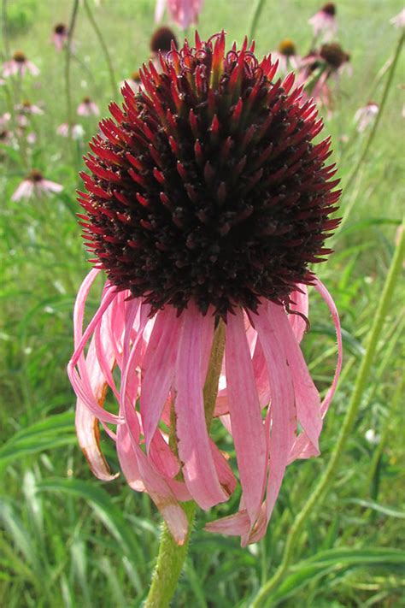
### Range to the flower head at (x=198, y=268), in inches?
approximately 4.3 in

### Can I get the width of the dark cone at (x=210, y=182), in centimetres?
approximately 3.3 cm

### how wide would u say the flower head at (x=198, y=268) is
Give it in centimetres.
approximately 3.1 cm

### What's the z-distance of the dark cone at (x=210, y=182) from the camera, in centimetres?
approximately 11.0 cm

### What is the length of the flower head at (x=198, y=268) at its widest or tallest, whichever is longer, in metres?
approximately 0.065 m

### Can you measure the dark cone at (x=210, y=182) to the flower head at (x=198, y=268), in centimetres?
approximately 1.1 cm

